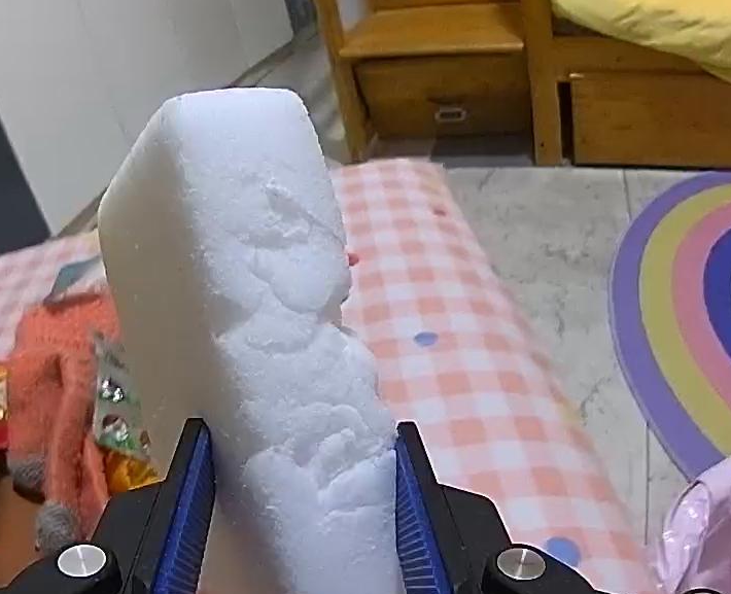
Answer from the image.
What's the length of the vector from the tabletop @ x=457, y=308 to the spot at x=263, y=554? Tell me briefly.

Straight line: 0.241 m.

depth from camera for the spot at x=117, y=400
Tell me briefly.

Estimated at 0.244 m.

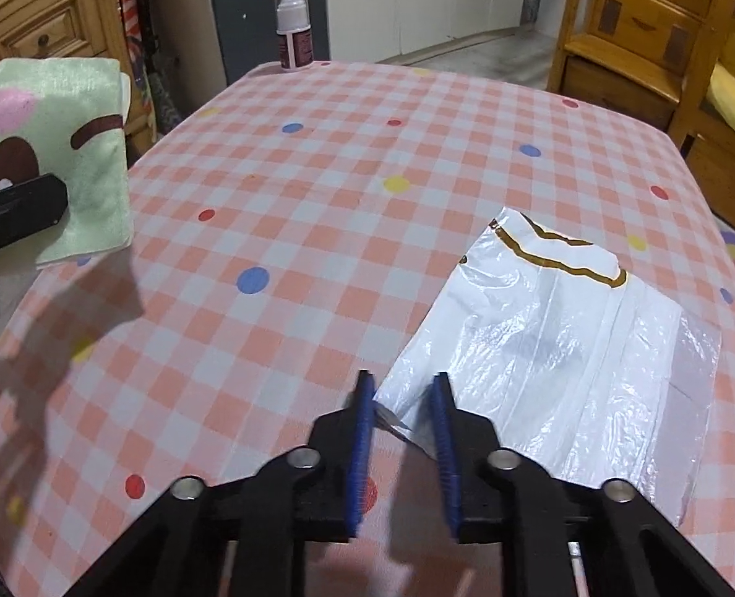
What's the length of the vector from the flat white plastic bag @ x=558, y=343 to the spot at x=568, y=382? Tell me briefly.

Straight line: 0.016 m.

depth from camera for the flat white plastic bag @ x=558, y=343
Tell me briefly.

Estimated at 0.130 m.

